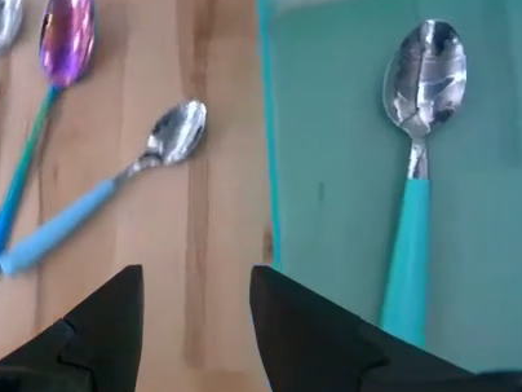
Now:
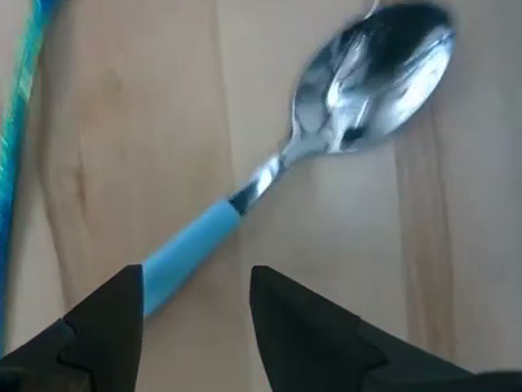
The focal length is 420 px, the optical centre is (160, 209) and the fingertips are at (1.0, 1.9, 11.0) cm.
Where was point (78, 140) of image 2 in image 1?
[57, 151]
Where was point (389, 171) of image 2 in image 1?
[186, 178]
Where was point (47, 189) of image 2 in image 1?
[41, 172]
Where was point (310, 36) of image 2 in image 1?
[160, 111]
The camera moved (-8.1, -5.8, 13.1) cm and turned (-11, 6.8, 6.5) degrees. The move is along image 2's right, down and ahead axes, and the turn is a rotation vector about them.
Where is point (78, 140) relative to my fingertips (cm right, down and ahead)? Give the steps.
In image 1: (57, 151)
Lens distortion: small
With the camera's turn undone = (57, 151) rotated by (11, -6.8, -6.5) degrees = (-15, 78)
Shift in x = -15 − 78 = -93 px
Pixels from centre = -15 − 160 = -175 px
Depth = (focal length × move right − pixels from centre × move ahead) / shift = (420 × (-8.1) − (-175) × 13.1) / (-93) = (-3402 − (-2292.5)) / (-93) = -1109.5 / (-93) = 11.9 cm
Right of the camera = (x − centre x) × depth / focal length = (78 − 160) × 11.9 / 420 = -2.3 cm
Down from the camera = (y − centre y) × depth / focal length = (140 − 209) × 11.9 / 420 = -2.0 cm
From the fingertips = (right, down, depth) − fingertips = (-2.3, -2.0, 11.9) − (1.0, 1.9, 11.0) = (-3.3, -3.9, 0.9) cm
Is that point where the fingertips would close? no
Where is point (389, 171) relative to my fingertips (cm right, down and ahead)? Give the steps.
In image 1: (186, 178)
Lens distortion: small
With the camera's turn undone = (186, 178) rotated by (11, -6.8, -6.5) degrees = (128, 95)
Shift in x = 128 − 389 = -261 px
Pixels from centre = 128 − 160 = -32 px
Depth = (focal length × move right − pixels from centre × move ahead) / shift = (420 × (-8.1) − (-32) × 13.1) / (-261) = (-3402 − (-419.2)) / (-261) = -2982.8 / (-261) = 11.4 cm
Right of the camera = (x − centre x) × depth / focal length = (389 − 160) × 11.4 / 420 = 6.2 cm
Down from the camera = (y − centre y) × depth / focal length = (171 − 209) × 11.4 / 420 = -1.0 cm
From the fingertips = (right, down, depth) − fingertips = (6.2, -1.0, 11.4) − (1.0, 1.9, 11.0) = (5.2, -2.9, 0.4) cm
Is that point where the fingertips would close? no
